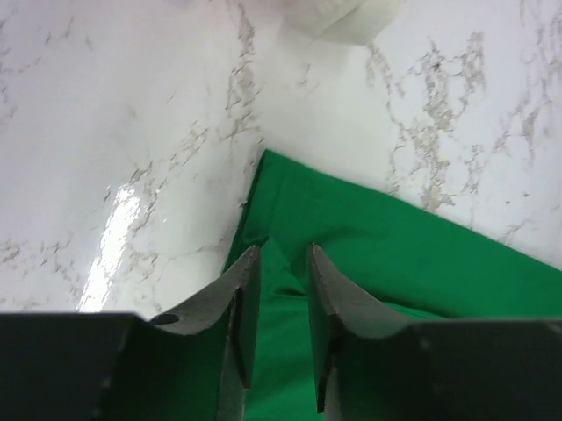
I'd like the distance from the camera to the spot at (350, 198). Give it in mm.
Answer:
around 258 millimeters
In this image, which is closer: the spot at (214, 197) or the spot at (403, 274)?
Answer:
the spot at (214, 197)
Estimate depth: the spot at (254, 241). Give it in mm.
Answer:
around 237 millimeters
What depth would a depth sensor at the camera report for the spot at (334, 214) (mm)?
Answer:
around 255 millimeters
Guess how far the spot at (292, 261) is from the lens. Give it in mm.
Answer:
around 247 millimeters
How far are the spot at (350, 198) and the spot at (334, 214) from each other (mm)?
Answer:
around 18 millimeters
